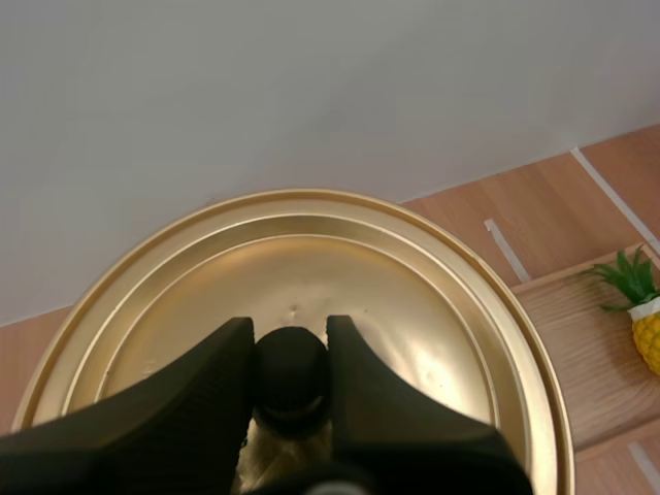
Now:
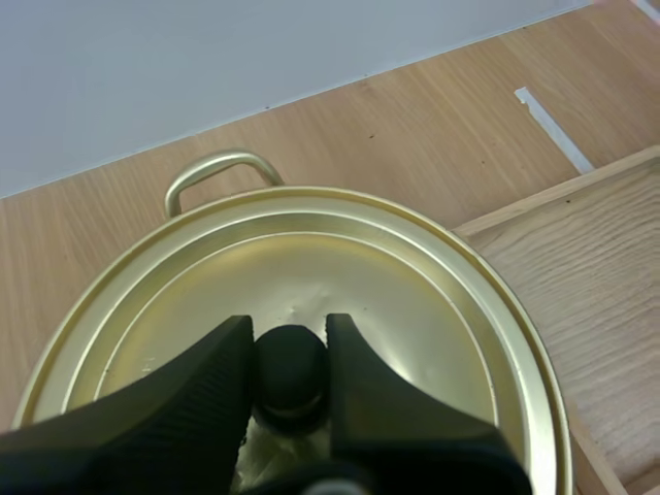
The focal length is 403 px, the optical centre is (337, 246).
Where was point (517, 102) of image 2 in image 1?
[484, 229]
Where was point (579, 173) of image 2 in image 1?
[520, 282]
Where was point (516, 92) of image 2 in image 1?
[485, 222]
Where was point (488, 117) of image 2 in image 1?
[464, 239]
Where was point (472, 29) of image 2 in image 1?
[459, 178]
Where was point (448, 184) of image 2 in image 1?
hidden
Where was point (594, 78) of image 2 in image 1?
[540, 214]
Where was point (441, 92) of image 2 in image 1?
[435, 220]
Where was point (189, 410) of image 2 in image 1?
on the gripper
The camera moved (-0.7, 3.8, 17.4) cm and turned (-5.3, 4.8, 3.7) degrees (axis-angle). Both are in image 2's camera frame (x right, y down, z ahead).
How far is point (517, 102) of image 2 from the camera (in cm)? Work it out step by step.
Match in image 1: (484, 229)
Lens distortion: small
Without the rotation = (484, 229) rotated by (5.3, -4.8, -3.7) degrees = (445, 184)
Parallax in y = 184 - 102 = 82 px
Pixels from centre = 184 - 246 = -62 px
Depth = (focal length * move down - pixels from centre * move ahead) / parallax = (403 * 3.8 - (-62) * 17.4) / 82 = (1531.4 - (-1078.8)) / 82 = 2610.2 / 82 = 31.8 cm
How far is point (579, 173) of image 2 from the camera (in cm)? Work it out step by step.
Match in image 1: (520, 282)
Lens distortion: small
Without the rotation = (520, 282) rotated by (5.3, -4.8, -3.7) degrees = (481, 234)
Parallax in x = 481 - 579 = -98 px
Pixels from centre = 481 - 337 = 144 px
Depth = (focal length * move right - pixels from centre * move ahead) / parallax = (403 * (-0.7) - 144 * 17.4) / (-98) = (-282.1 - 2505.6) / (-98) = -2787.7 / (-98) = 28.4 cm
